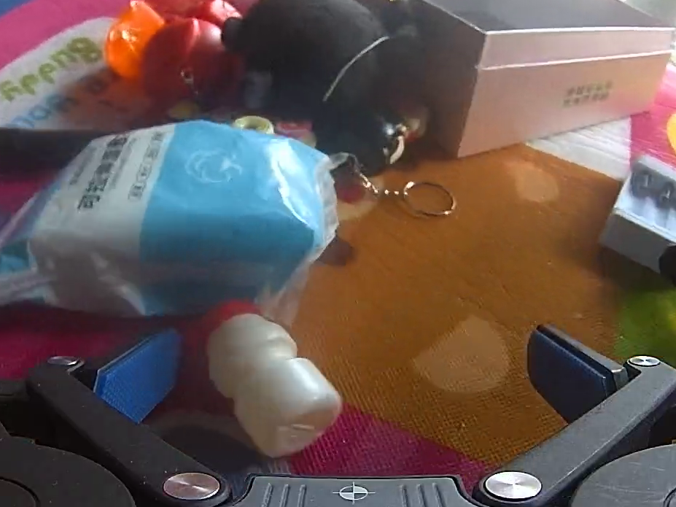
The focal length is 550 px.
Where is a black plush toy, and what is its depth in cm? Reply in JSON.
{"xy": [339, 64], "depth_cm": 24.2}
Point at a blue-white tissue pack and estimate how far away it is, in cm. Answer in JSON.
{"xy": [189, 216], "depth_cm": 15.6}
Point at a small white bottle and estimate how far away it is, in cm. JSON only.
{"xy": [286, 403], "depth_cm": 13.4}
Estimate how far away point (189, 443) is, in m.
0.143
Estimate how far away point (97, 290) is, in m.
0.152
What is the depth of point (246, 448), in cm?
14.5
